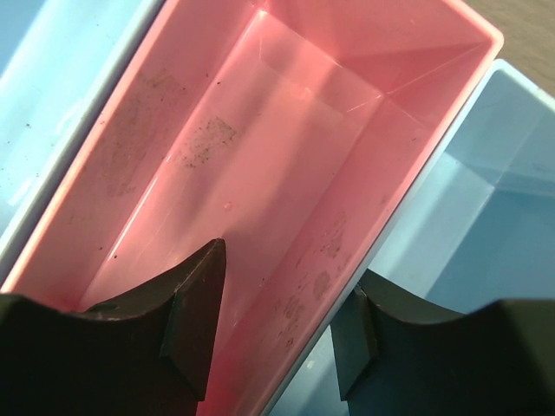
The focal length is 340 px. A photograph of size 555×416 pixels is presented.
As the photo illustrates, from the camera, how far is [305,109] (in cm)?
15.5

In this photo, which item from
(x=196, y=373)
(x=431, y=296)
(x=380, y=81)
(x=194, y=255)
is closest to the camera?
(x=196, y=373)

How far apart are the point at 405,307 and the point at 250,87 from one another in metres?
0.12

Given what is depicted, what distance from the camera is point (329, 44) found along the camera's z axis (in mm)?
142

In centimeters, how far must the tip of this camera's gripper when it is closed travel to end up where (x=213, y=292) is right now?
3.5

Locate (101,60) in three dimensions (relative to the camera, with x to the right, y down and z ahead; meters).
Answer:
(-0.082, -0.068, 0.156)

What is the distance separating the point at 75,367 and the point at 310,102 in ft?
0.45

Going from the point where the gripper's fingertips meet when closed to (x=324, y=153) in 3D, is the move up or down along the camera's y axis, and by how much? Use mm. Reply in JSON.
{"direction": "up", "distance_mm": 43}

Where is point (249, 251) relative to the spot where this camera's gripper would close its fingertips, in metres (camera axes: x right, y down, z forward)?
(-0.011, 0.003, 0.009)

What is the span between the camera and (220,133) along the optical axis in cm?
15.1

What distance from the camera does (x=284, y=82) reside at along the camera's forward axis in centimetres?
15.4

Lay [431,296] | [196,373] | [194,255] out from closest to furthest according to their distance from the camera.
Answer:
[196,373], [194,255], [431,296]

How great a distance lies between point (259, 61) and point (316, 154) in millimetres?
49

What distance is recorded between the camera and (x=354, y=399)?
0.09 m

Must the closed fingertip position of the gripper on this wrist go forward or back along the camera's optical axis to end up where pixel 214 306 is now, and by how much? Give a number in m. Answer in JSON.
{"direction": "back", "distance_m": 0.025}

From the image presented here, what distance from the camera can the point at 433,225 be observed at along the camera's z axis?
18.1cm

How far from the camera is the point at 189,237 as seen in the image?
0.15m

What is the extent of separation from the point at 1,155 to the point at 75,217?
76 mm

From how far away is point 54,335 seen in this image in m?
0.04

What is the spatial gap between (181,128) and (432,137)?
102mm

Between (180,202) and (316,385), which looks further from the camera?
(316,385)

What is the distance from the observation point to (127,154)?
118mm

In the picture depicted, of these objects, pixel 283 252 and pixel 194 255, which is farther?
pixel 283 252

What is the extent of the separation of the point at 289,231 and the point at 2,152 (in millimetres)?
133

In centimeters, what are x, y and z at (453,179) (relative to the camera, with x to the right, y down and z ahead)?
(9.3, -1.5, 18.0)

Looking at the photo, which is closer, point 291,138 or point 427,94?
point 427,94

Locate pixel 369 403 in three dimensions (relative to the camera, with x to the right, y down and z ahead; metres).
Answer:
(0.022, 0.047, 0.080)
